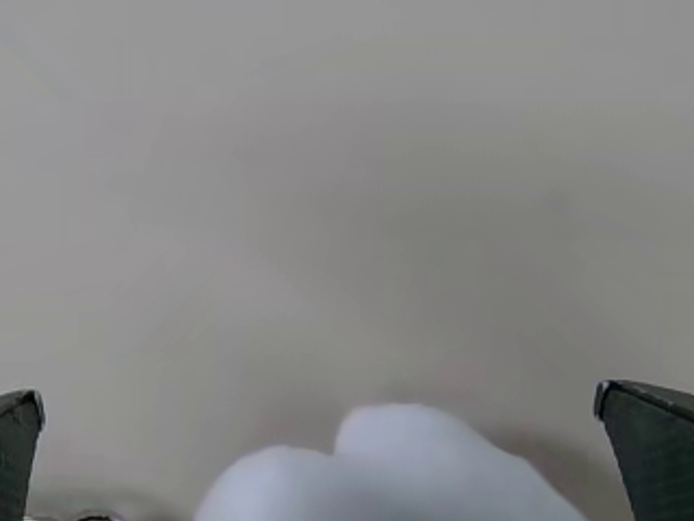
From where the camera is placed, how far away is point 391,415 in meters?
0.133

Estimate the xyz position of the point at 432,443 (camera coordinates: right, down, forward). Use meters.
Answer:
(0.012, 0.027, 0.126)

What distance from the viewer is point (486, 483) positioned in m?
0.120

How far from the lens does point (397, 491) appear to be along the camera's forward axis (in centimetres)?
12.0

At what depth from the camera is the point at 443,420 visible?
0.130 metres

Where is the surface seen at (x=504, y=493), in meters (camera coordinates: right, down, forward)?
(0.021, 0.032, 0.118)

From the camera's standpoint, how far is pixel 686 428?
9.0cm

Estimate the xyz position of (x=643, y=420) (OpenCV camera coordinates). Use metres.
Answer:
(0.033, 0.018, 0.100)

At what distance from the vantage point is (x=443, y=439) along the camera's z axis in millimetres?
126

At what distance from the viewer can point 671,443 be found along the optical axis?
92mm

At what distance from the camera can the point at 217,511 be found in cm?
11.8

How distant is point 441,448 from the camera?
4.91 inches
